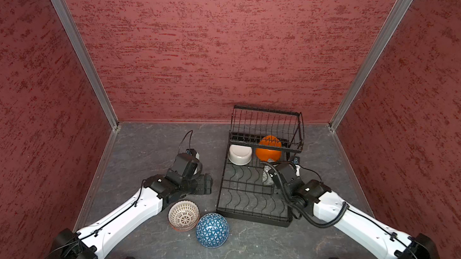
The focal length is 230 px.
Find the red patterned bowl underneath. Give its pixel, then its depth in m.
(178, 228), 0.818 m
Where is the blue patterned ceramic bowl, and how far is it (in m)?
(212, 230), 0.843 m
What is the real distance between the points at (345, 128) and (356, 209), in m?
0.798
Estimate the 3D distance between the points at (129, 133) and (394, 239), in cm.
112.6
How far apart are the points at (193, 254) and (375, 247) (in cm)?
56.3
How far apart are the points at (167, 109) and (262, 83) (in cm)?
50.1
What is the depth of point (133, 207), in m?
0.506
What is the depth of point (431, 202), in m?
0.712
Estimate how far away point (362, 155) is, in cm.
104.8
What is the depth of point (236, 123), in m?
0.957
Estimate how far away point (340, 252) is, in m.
0.830
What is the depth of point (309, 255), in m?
0.822
